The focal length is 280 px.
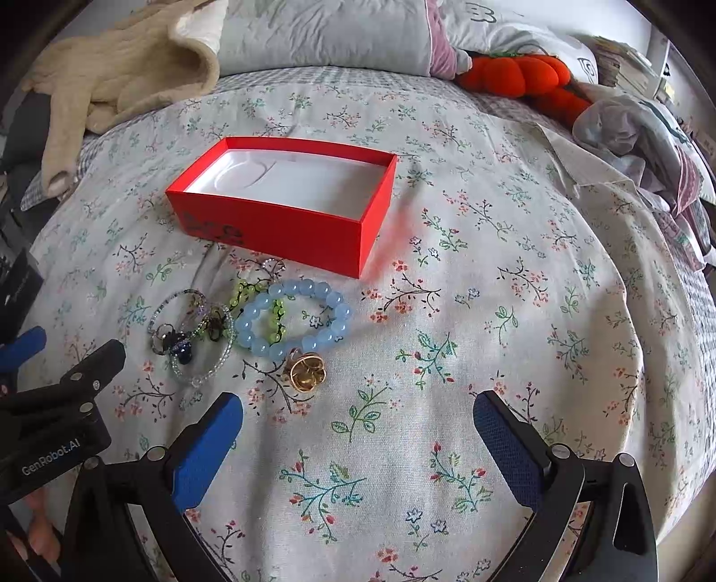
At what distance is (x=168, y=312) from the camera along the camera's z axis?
0.189 metres

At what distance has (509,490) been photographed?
5.12 inches

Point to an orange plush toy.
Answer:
(523, 75)

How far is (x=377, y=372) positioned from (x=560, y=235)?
0.875 ft

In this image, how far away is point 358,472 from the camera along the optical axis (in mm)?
136

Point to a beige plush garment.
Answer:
[112,67]

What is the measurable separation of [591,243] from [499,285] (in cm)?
17.8

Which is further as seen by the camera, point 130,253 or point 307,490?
point 130,253

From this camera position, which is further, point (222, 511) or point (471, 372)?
point (471, 372)

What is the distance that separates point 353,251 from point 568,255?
24.0 centimetres

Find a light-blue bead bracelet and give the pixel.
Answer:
[293, 320]

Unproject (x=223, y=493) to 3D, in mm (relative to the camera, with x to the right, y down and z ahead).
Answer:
(-79, 103, 122)

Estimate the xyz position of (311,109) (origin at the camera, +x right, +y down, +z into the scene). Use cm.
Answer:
(-7.7, -33.1, 34.9)

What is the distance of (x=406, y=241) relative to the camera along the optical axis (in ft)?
0.729

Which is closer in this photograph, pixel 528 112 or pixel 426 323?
pixel 426 323

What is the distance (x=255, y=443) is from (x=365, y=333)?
3.94 inches

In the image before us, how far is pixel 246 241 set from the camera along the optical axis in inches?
8.07

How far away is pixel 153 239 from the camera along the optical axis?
22.1 cm

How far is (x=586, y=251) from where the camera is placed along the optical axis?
0.234 m

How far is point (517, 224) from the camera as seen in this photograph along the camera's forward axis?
0.252 m

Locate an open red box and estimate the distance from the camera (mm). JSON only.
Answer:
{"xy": [278, 226], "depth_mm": 177}

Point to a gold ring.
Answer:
(307,371)
